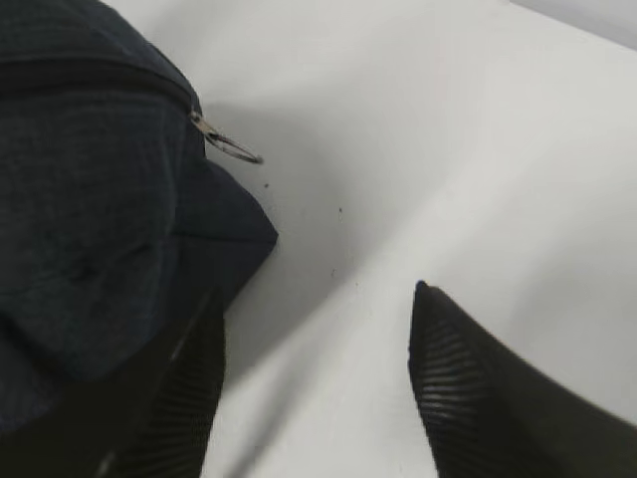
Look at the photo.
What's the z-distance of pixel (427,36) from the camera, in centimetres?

31 centimetres.

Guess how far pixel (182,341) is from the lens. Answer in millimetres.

92 millimetres.

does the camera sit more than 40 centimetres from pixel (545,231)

No.

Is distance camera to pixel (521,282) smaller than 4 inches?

No.

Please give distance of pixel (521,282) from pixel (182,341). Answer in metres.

0.19 metres.

